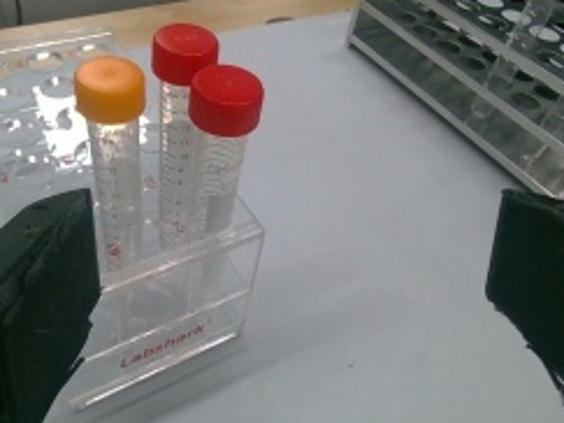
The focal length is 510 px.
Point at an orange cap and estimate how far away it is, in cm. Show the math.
Position in the image: (110, 77)
Endpoints: (110, 56), (110, 124)
Size in the image = 124 − 56 = 68 px
True size ≈ 2.1 cm
Distance from the camera = focal length × true size ÷ size in the image = 510 × 2.1 ÷ 68 = 15.8 cm
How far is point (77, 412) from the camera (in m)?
0.197
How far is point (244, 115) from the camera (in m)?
0.139
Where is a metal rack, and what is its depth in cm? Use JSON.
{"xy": [437, 12], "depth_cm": 34.1}
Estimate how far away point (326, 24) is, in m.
0.452
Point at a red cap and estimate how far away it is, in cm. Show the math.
Position in the image: (226, 87)
Endpoints: (190, 97), (261, 105)
Size in the image = √((261 − 190)² + (105 − 97)²) = 71 px
True size ≈ 2.0 cm
Distance from the camera = focal length × true size ÷ size in the image = 510 × 2.0 ÷ 71 = 14.4 cm
